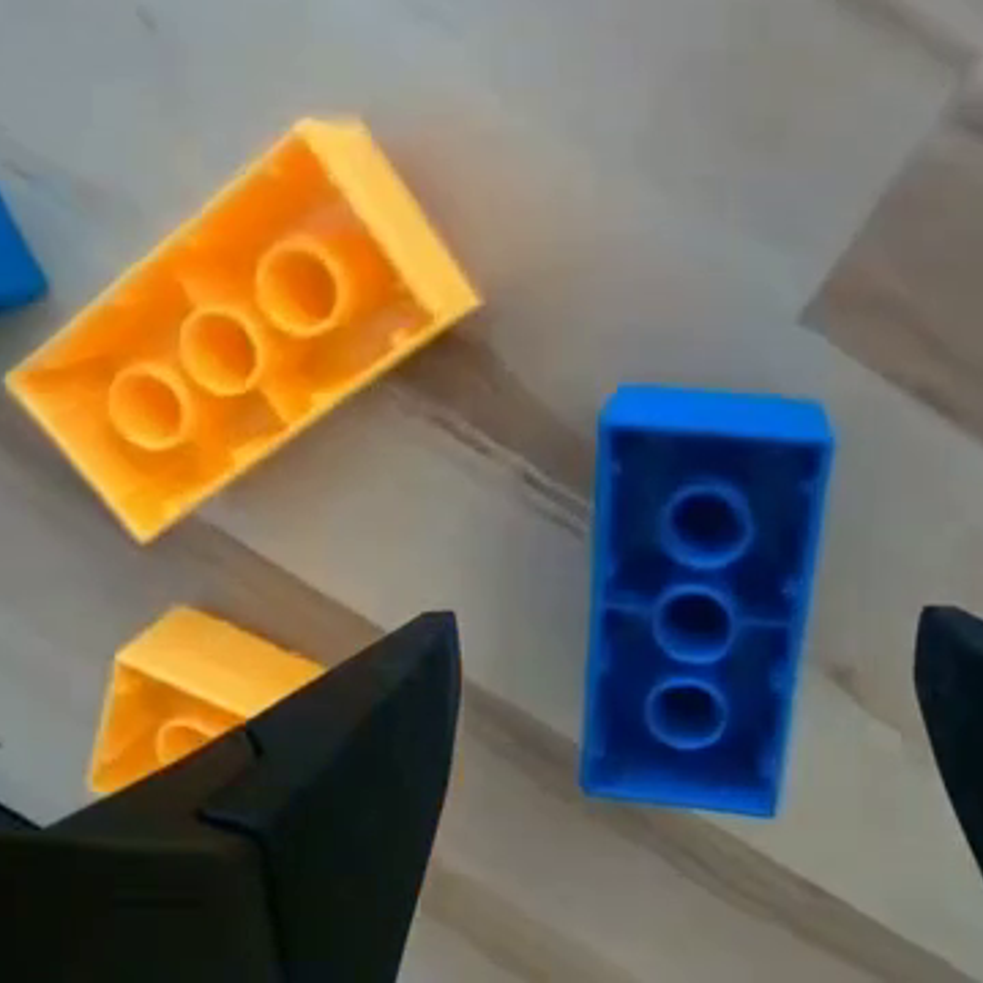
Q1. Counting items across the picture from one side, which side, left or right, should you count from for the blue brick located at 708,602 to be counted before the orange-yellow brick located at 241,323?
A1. Right.

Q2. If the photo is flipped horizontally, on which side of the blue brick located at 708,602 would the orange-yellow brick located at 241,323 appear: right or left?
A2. Right.

